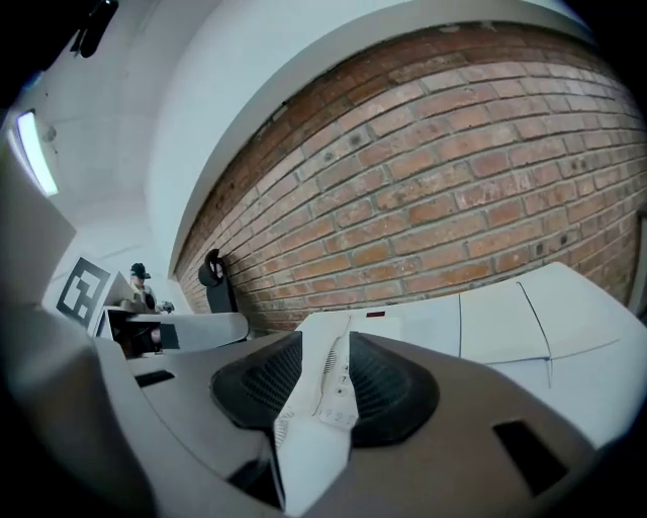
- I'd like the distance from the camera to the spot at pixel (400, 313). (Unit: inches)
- 14.3 inches.
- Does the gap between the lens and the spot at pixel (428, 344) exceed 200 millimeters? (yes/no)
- Yes.
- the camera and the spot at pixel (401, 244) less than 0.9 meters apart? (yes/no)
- Yes.
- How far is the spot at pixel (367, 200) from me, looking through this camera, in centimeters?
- 37.2 centimeters.
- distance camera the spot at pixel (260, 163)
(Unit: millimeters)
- 488 millimeters.
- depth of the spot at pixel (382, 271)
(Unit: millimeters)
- 409 millimeters.
